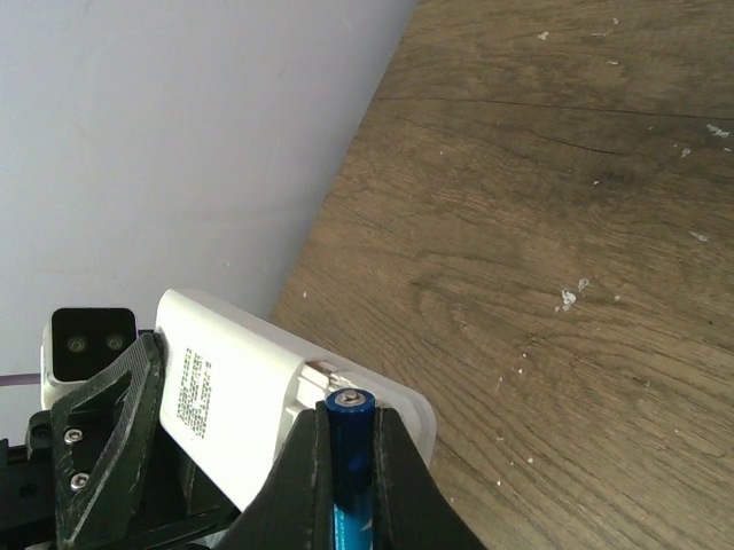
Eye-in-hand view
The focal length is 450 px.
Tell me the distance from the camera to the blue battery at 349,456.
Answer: 84 millimetres.
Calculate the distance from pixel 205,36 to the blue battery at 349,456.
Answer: 540 millimetres.
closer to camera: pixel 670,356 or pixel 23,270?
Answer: Pixel 670,356.
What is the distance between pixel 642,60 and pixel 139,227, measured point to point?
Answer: 525 millimetres.
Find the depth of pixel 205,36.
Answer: 496 millimetres.
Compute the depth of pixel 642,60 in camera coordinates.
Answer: 329 millimetres.
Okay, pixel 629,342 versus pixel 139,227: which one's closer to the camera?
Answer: Pixel 629,342.
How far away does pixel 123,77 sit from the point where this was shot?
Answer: 466 millimetres.
